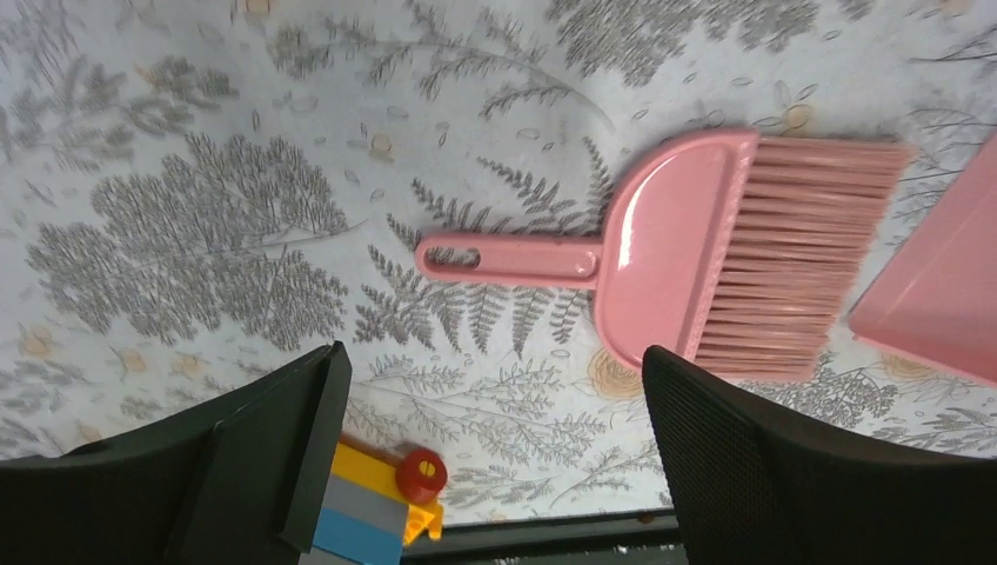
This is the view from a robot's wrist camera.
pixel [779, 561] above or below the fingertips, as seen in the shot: below
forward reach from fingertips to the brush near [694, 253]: 7 centimeters
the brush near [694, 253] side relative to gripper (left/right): right
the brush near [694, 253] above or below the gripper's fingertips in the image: above
